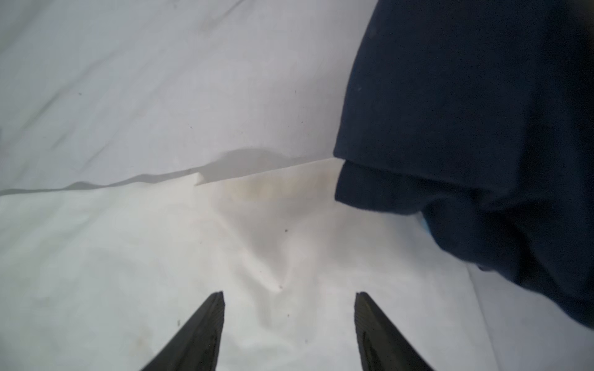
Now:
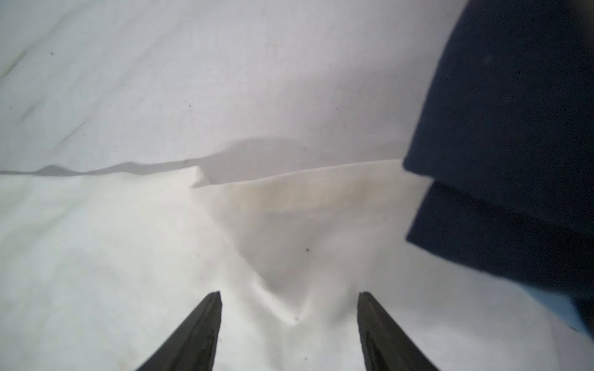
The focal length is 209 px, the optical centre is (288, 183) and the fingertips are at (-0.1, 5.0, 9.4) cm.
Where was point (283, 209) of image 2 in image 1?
[265, 198]
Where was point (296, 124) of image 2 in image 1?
[273, 136]
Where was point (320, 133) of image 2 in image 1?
[291, 141]
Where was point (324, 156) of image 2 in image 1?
[295, 158]
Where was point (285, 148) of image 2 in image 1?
[265, 154]
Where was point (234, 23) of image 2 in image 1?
[222, 65]
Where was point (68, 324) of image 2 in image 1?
[91, 313]
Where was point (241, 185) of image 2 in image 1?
[231, 181]
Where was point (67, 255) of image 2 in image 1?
[91, 254]
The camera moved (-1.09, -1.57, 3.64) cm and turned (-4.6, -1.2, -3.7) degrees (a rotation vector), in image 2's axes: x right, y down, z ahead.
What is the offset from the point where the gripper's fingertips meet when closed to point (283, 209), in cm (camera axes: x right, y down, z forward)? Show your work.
In image 1: (265, 198)
Lens distortion: small
Corrected for the turn = (265, 198) rotated by (4.6, 1.2, 3.7) degrees = (269, 180)
Disparity in y = 180 − 209 = -29 px
Pixels from centre = 180 − 183 = -3 px
Depth = (focal length × move down − pixels from centre × move ahead) / disparity = (209 × (-1.57) − (-3) × 3.64) / (-29) = (-328.13 − (-10.92)) / (-29) = -317.21 / (-29) = 10.9 cm
Right of the camera = (x − centre x) × depth / focal length = (283 − 288) × 10.9 / 209 = -0.3 cm
Down from the camera = (y − centre y) × depth / focal length = (209 − 183) × 10.9 / 209 = 1.4 cm
From the fingertips = (right, down, depth) − fingertips = (-0.3, 1.4, 10.9) − (-0.1, 5.0, 9.4) = (-0.2, -3.6, 1.5) cm
Would closing now pinch that exact spot? no
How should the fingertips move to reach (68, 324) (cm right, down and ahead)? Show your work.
In image 1: (91, 313)
Lens distortion: small
Corrected for the turn = (91, 313) rotated by (4.6, 1.2, 3.7) degrees = (100, 277)
Disparity in y = 277 − 324 = -47 px
Pixels from centre = 277 − 183 = 94 px
Depth = (focal length × move down − pixels from centre × move ahead) / disparity = (209 × (-1.57) − 94 × 3.64) / (-47) = (-328.13 − 342.16) / (-47) = -670.29 / (-47) = 14.3 cm
Right of the camera ≈ -15.1 cm
Down from the camera ≈ 9.1 cm
From the fingertips = (right, down, depth) − fingertips = (-15.1, 9.1, 14.3) − (-0.1, 5.0, 9.4) = (-15.0, 4.1, 4.9) cm
Would closing now pinch that exact spot? no
